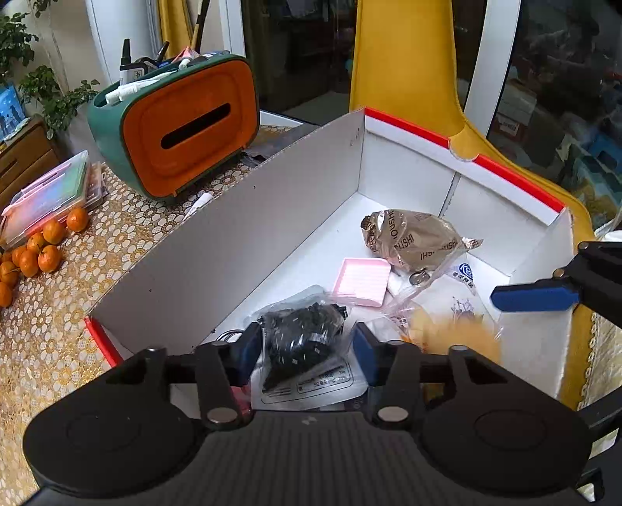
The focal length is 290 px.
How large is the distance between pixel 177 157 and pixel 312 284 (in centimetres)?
20.7

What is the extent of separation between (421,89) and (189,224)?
364mm

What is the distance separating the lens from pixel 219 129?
1.045ft

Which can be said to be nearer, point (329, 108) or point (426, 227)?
point (426, 227)

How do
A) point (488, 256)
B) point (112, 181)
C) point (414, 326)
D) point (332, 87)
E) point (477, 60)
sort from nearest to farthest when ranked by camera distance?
point (414, 326) → point (488, 256) → point (112, 181) → point (477, 60) → point (332, 87)

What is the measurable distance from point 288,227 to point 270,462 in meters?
0.215

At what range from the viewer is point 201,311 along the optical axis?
0.203 meters

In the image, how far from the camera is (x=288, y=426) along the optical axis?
0.184 feet

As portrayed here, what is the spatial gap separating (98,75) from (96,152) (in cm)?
42.7

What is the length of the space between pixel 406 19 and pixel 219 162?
12.63 inches

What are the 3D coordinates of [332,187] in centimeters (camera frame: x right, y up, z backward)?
(2.3, 7.0, -27.6)

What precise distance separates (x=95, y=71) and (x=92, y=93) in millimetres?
132

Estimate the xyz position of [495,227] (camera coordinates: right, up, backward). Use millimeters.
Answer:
(176, 30, -232)

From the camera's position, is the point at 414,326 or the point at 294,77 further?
the point at 294,77

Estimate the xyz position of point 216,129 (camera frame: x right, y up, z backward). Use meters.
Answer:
(-0.110, 0.156, -0.315)

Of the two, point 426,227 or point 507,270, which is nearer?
point 426,227

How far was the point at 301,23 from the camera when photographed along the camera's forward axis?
1.367m

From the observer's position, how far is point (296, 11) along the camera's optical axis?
127.7 centimetres

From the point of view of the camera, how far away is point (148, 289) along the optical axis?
0.151 meters

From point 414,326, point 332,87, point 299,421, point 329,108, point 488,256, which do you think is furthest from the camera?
point 332,87

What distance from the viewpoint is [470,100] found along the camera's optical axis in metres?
0.691

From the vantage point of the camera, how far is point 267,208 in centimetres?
21.2

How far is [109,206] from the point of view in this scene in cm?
33.8
